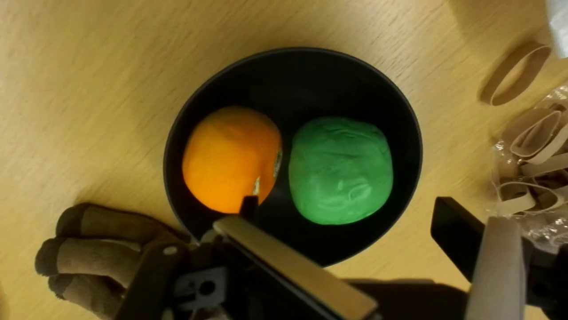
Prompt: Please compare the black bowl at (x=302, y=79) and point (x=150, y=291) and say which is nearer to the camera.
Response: point (x=150, y=291)

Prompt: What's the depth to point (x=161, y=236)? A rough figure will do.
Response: ~291 mm

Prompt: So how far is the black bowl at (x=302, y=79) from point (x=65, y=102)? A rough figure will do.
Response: ~176 mm

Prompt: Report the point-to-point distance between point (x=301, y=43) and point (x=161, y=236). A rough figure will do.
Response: ~204 mm

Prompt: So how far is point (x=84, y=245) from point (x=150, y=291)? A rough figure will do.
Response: ~217 mm

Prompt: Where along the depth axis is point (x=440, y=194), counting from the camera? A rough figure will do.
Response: ~327 mm

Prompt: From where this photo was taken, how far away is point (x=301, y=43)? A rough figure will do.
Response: ~238 mm

